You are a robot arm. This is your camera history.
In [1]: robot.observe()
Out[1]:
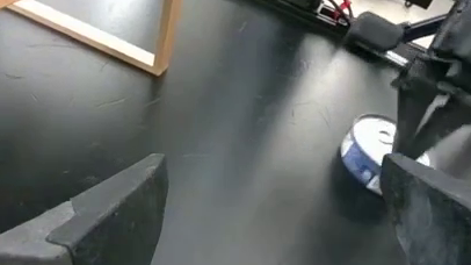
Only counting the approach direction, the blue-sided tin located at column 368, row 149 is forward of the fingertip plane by 22 centimetres.
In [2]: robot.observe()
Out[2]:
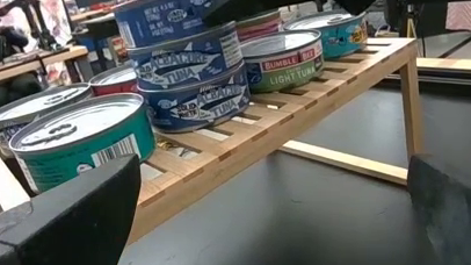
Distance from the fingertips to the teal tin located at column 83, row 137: 14 centimetres.
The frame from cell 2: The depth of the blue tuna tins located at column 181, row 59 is 25 centimetres.
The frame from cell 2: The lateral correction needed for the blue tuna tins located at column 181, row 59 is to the left.
